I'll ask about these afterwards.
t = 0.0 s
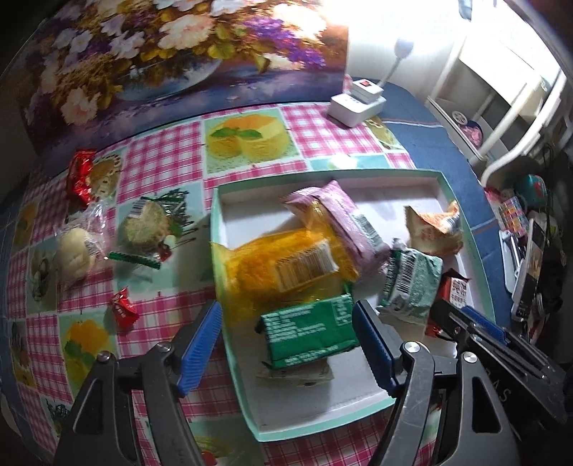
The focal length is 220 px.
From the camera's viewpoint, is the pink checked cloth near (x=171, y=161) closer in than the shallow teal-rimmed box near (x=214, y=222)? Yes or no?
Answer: no
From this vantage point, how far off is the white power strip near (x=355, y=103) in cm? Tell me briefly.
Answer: I'd say 27.4 cm.
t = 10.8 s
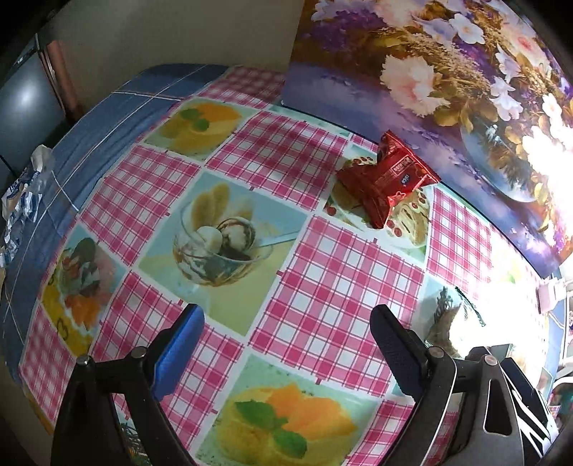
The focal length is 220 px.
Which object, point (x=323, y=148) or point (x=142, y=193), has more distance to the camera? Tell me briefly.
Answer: Point (x=323, y=148) is deeper.
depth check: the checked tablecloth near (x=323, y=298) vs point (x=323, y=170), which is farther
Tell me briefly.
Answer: Point (x=323, y=170).
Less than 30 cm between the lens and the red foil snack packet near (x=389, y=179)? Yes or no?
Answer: yes
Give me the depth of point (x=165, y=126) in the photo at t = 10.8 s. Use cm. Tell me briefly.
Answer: About 23.6 cm.
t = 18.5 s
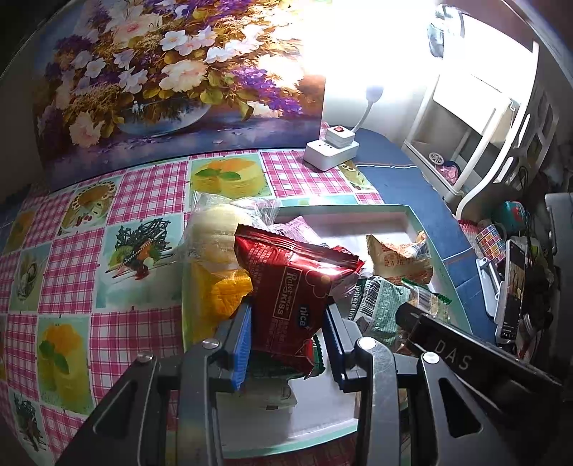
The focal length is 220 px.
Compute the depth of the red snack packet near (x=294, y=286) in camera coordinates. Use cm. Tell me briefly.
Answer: Close to 11.4 cm.
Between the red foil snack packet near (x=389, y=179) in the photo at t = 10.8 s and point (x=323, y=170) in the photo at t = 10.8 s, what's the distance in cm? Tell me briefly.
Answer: Best guess: 7.4 cm.
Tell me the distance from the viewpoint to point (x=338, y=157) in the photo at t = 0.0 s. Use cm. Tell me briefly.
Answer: About 26.1 cm.
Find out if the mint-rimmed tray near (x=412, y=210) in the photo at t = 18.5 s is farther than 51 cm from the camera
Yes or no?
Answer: no
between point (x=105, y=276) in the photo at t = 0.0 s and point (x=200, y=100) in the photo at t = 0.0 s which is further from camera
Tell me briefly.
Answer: Farther: point (x=200, y=100) in the photo at t = 0.0 s
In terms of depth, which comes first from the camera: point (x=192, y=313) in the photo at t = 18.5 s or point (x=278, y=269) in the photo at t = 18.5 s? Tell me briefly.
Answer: It looks like point (x=278, y=269) in the photo at t = 18.5 s is nearer.
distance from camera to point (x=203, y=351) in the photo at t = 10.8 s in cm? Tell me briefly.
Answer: Its depth is about 14.6 cm.
